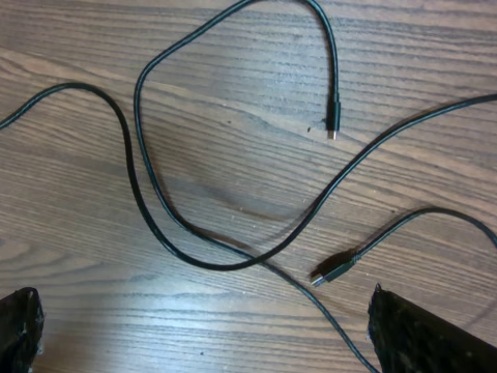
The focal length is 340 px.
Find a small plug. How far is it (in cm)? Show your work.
Pixel: (340, 262)
Edge pixels: (311, 282), (354, 253)
Size in the image = √((354 - 311)² + (282 - 253)²) = 52 px
Physical size ≈ 4.6 cm
Distance from the camera = focal length · physical size / size in the image = 340 · 4.6 / 52 = 30.1 cm
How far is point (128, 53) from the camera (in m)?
0.264
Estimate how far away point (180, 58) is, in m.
0.264
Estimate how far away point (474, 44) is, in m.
0.256
